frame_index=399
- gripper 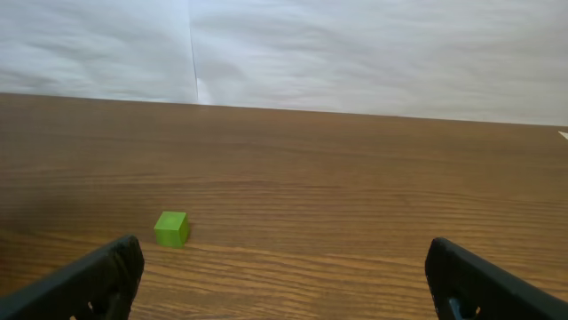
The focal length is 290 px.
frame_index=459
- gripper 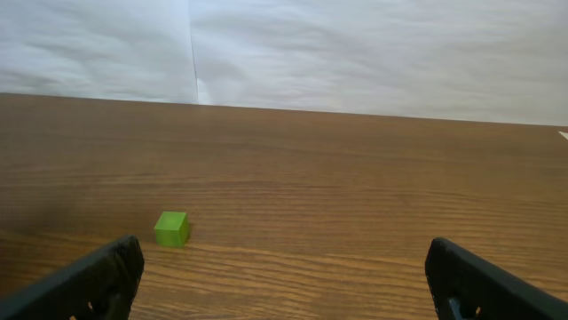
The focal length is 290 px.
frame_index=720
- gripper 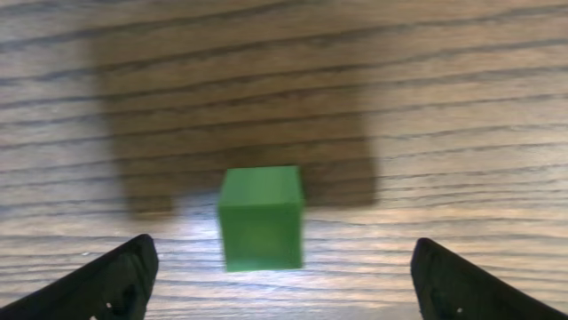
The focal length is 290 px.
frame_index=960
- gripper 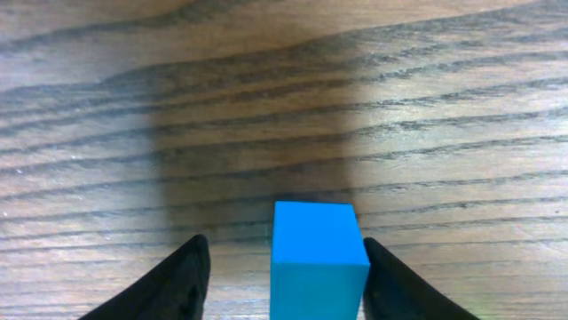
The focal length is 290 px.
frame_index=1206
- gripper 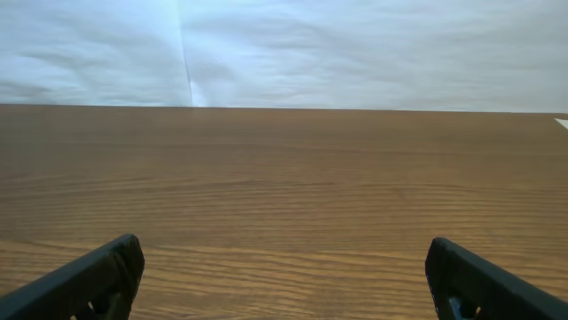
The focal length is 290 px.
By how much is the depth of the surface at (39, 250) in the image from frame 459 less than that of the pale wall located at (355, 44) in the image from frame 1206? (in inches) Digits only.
10.6
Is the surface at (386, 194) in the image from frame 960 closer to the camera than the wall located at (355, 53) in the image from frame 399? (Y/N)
Y
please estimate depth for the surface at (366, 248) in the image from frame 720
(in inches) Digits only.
5.1
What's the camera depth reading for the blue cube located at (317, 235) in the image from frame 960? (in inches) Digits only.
3.3
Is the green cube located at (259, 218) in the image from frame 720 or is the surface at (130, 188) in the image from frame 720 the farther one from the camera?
surface at (130, 188) in the image from frame 720
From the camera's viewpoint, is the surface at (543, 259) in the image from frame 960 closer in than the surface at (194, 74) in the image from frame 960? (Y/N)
N
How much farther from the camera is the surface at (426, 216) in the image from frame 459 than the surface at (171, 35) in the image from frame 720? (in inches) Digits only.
10.9
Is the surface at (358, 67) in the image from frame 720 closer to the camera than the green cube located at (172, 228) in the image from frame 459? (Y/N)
Y
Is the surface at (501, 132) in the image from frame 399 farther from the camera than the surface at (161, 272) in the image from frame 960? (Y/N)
Y
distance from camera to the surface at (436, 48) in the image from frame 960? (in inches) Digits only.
2.9
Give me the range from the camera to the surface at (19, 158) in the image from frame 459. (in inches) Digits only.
17.6
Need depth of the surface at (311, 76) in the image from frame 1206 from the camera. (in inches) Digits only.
24.0
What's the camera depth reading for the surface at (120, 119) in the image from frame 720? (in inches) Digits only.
4.2
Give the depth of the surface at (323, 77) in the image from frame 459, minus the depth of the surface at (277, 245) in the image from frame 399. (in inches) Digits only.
11.3
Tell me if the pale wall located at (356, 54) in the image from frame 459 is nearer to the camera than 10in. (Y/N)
N
